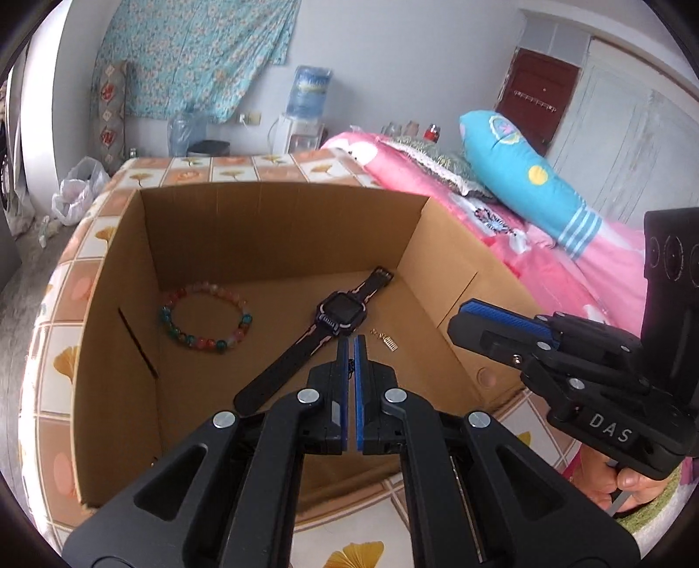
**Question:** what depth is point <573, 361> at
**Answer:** 7.6 centimetres

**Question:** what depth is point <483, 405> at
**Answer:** 23.0 centimetres

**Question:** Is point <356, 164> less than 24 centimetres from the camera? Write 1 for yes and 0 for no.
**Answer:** 0

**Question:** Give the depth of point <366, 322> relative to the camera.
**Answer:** 27.5 centimetres

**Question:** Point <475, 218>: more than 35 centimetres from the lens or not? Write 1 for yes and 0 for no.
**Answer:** 1

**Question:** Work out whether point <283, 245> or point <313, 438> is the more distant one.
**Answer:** point <283, 245>

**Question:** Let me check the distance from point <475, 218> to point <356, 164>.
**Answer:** 29.7 centimetres

